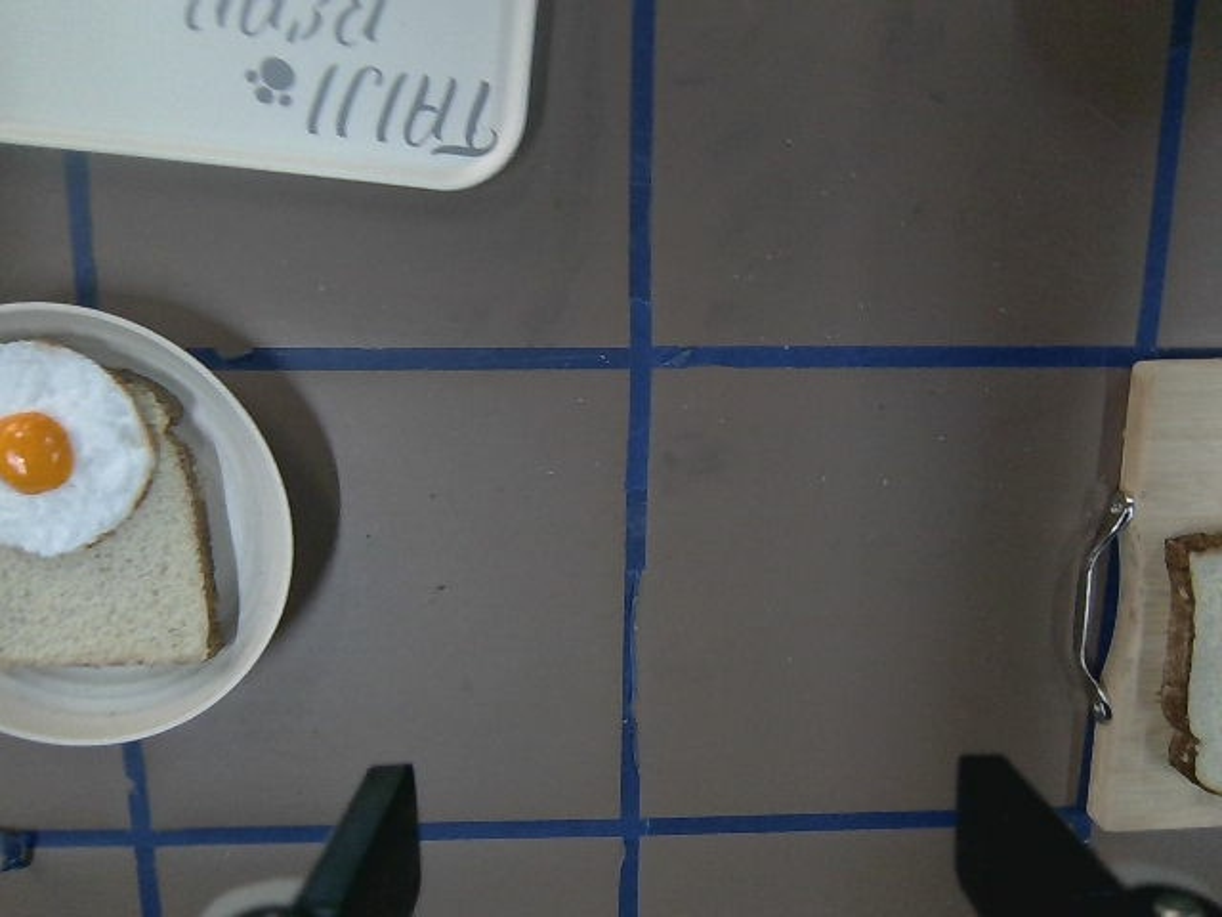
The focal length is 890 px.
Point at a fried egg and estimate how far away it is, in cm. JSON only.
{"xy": [79, 459], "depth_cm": 37.6}
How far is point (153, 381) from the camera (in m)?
0.391
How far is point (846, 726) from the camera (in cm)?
44.3
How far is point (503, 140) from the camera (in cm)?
37.9
